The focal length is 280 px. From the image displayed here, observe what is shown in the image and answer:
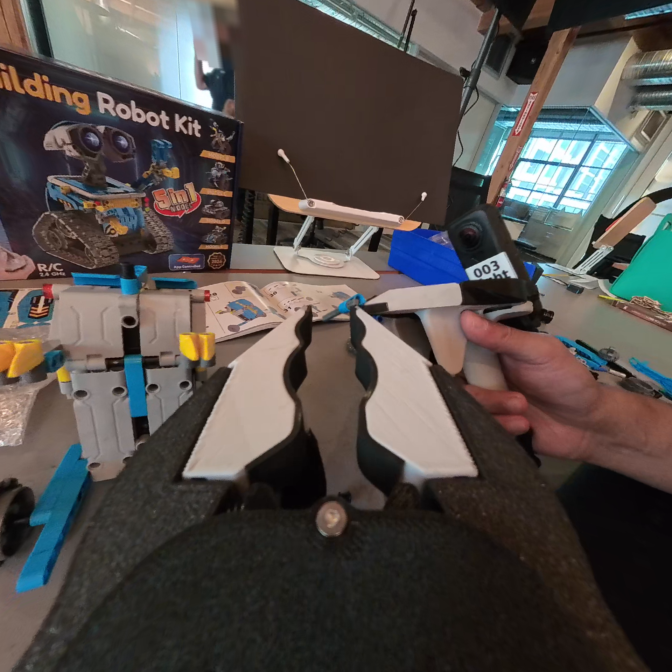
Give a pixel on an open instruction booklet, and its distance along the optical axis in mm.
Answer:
(269, 301), 413 mm

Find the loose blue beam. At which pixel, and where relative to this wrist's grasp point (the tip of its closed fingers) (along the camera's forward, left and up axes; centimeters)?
[54,527], offset (-1.8, 13.5, -10.6)

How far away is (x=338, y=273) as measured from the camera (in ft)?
2.027

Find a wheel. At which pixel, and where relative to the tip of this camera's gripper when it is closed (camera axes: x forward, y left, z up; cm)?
(11, 509), offset (-1.4, 16.0, -10.0)

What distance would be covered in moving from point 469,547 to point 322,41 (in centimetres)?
65.1

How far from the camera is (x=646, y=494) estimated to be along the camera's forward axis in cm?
24.6

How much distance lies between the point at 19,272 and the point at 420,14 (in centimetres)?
517.9

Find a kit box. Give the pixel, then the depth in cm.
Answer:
[109, 174], 33.4 cm

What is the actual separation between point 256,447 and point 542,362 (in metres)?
0.208

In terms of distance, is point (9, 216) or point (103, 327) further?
point (9, 216)

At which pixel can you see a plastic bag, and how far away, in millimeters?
(14,411), 176 millimeters

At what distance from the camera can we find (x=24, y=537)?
0.140 meters

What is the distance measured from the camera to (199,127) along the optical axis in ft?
1.181

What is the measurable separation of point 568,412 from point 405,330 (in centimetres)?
13.5

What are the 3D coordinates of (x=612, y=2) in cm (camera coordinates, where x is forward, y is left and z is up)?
(60.1, -58.9, 70.9)

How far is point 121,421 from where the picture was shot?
0.161 meters

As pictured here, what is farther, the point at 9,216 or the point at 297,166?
the point at 297,166

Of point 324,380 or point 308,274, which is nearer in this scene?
point 324,380

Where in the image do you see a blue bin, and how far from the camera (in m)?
(418, 258), 0.683 m

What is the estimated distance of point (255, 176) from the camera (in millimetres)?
457

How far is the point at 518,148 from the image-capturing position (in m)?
3.731

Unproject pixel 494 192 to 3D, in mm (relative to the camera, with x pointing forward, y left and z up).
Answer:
(3947, -2222, 2011)

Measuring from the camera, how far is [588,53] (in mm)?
3995
